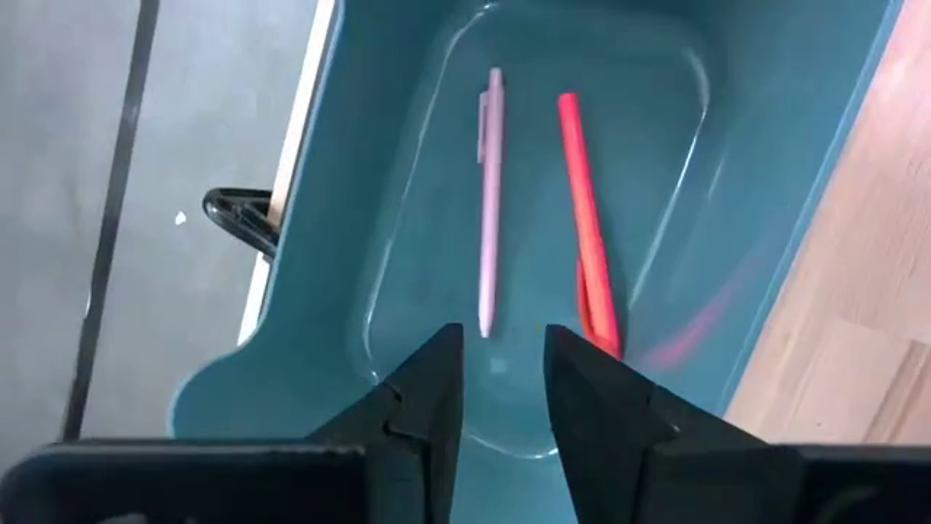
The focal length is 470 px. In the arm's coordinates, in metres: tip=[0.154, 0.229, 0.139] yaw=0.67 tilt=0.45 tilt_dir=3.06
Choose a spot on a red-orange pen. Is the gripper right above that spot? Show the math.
Red-orange pen: at (597, 303)
Spot straight below the gripper: (582, 288)
Offset right in the image: about 0.007 m
Offset up in the image: about -0.007 m
Image right, in the arm's axes = (cos(yaw), sin(yaw)) = (cos(0.67), sin(0.67)) = (0.784, 0.621)
Image up, in the arm's axes = (-sin(yaw), cos(yaw)) = (-0.621, 0.784)
Move = offset right * image right + offset up * image up = 0.007 * (0.784, 0.621) + (-0.007) * (-0.621, 0.784) = (0.010, -0.001) m
New position = tip + move = (0.154, 0.229) + (0.010, -0.001) = (0.164, 0.228) m
Distance to move = sqrt(0.010^2 + (-0.001)^2) = 0.010 m
Lined up (within 0.02 m)? 0.010 < 0.02, so yes
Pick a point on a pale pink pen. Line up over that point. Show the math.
Pale pink pen: at (492, 96)
Spot straight below the gripper: (582, 288)
Offset right in the image: about -0.048 m
Offset up in the image: about 0.105 m
Image right, in the arm's axes = (cos(yaw), sin(yaw)) = (cos(0.67), sin(0.67)) = (0.784, 0.621)
Image up, in the arm's axes = (-sin(yaw), cos(yaw)) = (-0.621, 0.784)
Move = offset right * image right + offset up * image up = -0.048 * (0.784, 0.621) + 0.105 * (-0.621, 0.784) = (-0.103, 0.053) m
New position = tip + move = (0.154, 0.229) + (-0.103, 0.053) = (0.051, 0.282) m
Distance to move = sqrt((-0.103)^2 + 0.053^2) = 0.116 m
Lined up before the move (within 0.02 m)? 0.116 >= 0.02, so no
